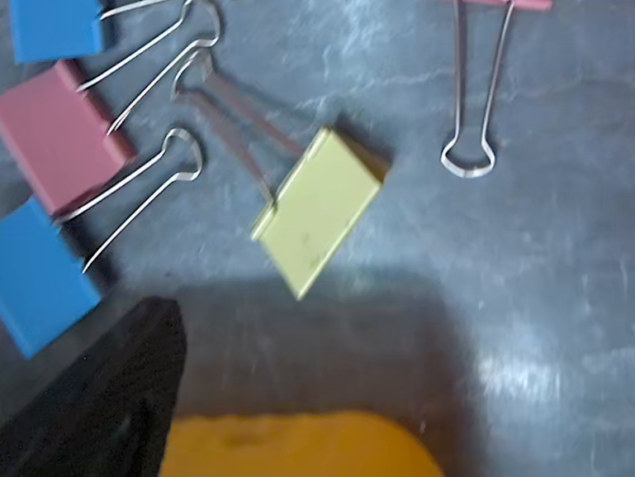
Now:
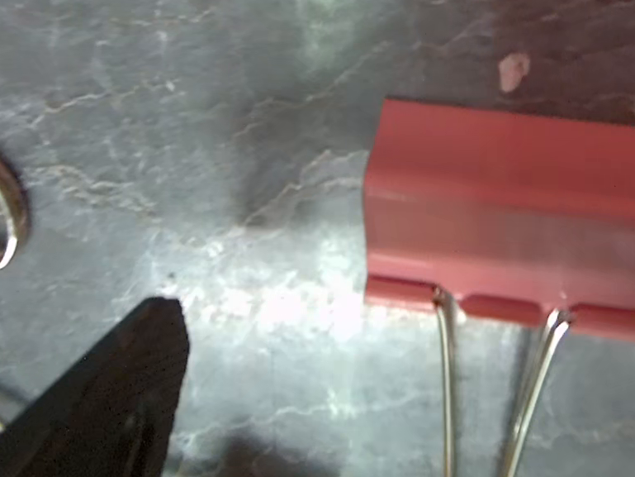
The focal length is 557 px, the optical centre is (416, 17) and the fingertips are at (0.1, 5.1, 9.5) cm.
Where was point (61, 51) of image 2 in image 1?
out of view
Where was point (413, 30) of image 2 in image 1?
out of view
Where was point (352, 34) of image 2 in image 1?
out of view
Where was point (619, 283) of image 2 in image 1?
out of view
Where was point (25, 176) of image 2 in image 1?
out of view
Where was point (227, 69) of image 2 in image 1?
out of view
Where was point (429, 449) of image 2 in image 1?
[448, 103]
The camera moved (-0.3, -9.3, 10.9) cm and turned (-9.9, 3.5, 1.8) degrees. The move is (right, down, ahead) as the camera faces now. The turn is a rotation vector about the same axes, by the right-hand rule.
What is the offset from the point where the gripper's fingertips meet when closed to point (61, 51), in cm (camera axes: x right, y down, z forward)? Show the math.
Same point in image 1: out of view, so can't triangulate
Depth ≈ 11.0 cm
Right of the camera = (x - centre x) * depth / focal length = (61 - 416) * 11.0 / 557 = -7.0 cm
Down from the camera = (y - centre y) * depth / focal length = (51 - 17) * 11.0 / 557 = 0.7 cm
Offset = (right, down, depth) - fingertips = (-7.0, 0.7, 11.0) - (0.1, 5.1, 9.5) = (-7.1, -4.4, 1.5) cm
Between the fingers? no
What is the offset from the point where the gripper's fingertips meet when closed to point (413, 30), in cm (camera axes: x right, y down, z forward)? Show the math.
Same point in image 1: out of view, so can't triangulate
Depth ≈ 10.4 cm
Right of the camera = (x - centre x) * depth / focal length = (413 - 416) * 10.4 / 557 = -0.1 cm
Down from the camera = (y - centre y) * depth / focal length = (30 - 17) * 10.4 / 557 = 0.2 cm
Offset = (right, down, depth) - fingertips = (-0.1, 0.2, 10.4) - (0.1, 5.1, 9.5) = (-0.2, -4.9, 0.9) cm
Between the fingers? no
